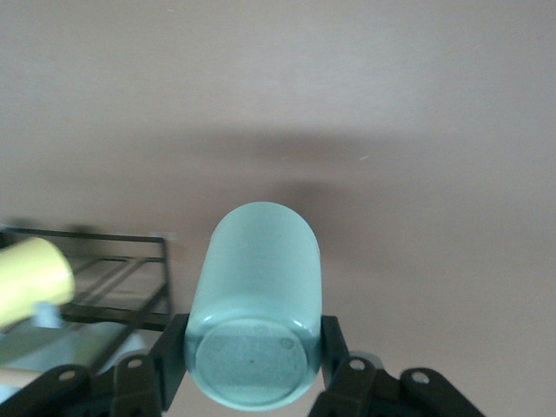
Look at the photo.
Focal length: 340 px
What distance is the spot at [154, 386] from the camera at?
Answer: Roughly 4.0 inches.
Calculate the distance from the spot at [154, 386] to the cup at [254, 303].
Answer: Roughly 1.7 inches.
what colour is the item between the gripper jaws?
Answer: light teal
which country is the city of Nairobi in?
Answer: Kenya
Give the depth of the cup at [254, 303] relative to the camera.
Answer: The depth is 5.1 inches.
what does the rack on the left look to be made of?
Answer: It looks like dark-coated metal wire or bars.
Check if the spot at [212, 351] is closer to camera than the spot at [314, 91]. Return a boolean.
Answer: True
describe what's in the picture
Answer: A gripper's black jaws are around an upturned cup, with a dark rack holding other items on the left and a plain pale surface behind.
